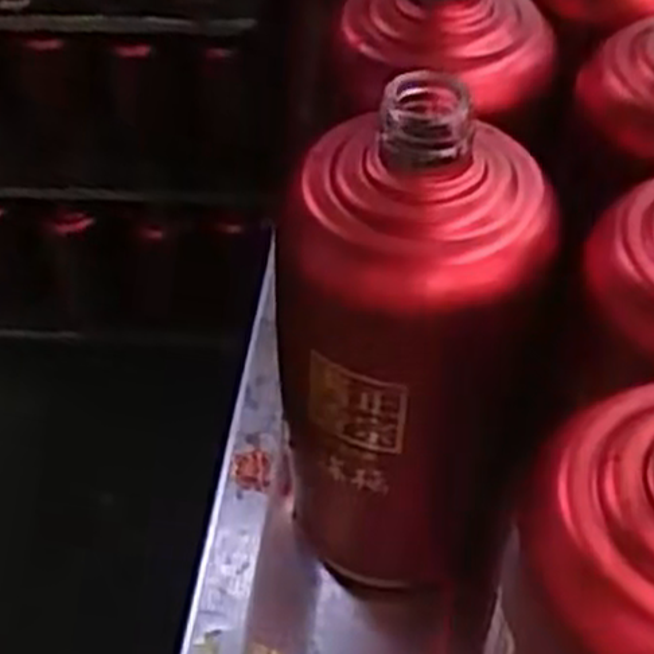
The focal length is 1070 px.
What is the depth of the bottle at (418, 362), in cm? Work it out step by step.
Edge pixels: (463, 87), (322, 562)
True size ~ 15.8 cm
Size in the image = sqrt((463 - 322)**2 + (562 - 87)**2) = 495 px
Distance = focal length * true size / size in the image = 1070 * 15.8 / 495 = 34.2 cm
